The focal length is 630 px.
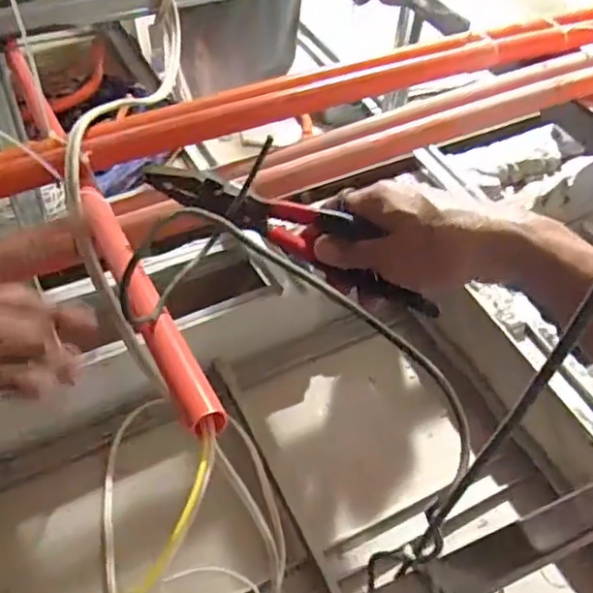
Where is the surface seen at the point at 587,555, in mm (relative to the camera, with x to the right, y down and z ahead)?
(476, 424, 1033)

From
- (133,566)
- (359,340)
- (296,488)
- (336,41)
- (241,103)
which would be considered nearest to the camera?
(241,103)

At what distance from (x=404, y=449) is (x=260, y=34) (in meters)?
1.012

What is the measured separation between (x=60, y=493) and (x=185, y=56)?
1.016 m

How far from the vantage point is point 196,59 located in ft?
4.976

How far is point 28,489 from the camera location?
1081 millimetres

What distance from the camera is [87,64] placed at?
146.5cm

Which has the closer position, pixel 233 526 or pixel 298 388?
pixel 233 526

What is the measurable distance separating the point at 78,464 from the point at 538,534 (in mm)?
947

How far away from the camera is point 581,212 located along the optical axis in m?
1.444

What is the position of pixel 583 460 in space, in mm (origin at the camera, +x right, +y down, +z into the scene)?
(460, 263, 1012)

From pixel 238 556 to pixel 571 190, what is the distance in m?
1.049

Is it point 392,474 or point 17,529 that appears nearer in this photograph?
point 17,529

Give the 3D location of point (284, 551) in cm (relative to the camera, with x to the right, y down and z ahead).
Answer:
(-1.9, 39.3, 97.3)

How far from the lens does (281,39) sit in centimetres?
152.9

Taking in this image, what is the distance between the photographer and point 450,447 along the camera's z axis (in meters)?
1.133

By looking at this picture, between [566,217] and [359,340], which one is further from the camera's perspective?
[566,217]

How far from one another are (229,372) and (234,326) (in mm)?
89

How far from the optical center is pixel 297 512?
1.059 metres

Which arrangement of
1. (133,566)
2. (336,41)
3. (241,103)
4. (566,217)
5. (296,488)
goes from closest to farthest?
(241,103) < (133,566) < (296,488) < (566,217) < (336,41)

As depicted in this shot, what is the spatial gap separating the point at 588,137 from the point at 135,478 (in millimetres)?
821

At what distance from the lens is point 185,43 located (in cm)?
148.0

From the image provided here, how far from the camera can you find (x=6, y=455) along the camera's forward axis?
1.061 metres
